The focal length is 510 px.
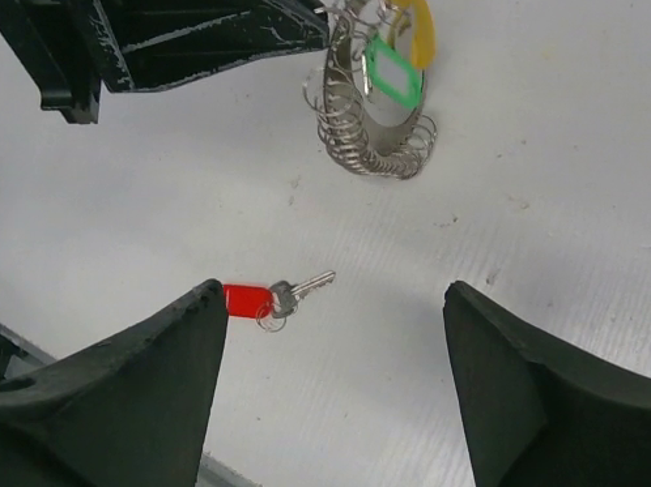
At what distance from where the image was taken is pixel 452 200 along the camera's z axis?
319 mm

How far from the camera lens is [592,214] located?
288 millimetres

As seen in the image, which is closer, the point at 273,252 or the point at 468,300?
the point at 468,300

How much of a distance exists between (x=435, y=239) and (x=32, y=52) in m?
0.236

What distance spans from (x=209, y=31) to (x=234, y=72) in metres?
0.211

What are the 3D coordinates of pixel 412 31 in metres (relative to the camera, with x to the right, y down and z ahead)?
(0.043, -0.105, 0.249)

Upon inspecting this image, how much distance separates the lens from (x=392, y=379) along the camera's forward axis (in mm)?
321

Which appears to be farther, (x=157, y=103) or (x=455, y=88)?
(x=157, y=103)

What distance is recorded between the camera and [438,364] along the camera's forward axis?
312 mm

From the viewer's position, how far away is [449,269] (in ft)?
1.035

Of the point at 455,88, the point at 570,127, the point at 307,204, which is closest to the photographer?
the point at 570,127

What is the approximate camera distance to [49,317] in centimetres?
43.3

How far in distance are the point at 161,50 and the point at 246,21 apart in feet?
0.112

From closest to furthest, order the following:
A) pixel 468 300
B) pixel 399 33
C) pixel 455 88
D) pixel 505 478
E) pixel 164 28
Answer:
pixel 505 478, pixel 468 300, pixel 164 28, pixel 399 33, pixel 455 88

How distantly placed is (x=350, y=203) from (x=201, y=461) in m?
0.212

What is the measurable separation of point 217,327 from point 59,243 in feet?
1.179

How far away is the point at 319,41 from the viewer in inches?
7.95

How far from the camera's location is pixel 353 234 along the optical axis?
1.119 ft

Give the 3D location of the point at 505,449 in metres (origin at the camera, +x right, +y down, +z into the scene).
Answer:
(0.034, 0.040, 0.097)

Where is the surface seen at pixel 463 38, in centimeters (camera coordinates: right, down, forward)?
(9.1, -13.5, 32.8)

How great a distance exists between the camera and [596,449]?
0.206 ft

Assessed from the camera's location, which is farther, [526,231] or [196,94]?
[196,94]

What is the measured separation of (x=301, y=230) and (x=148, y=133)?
163mm
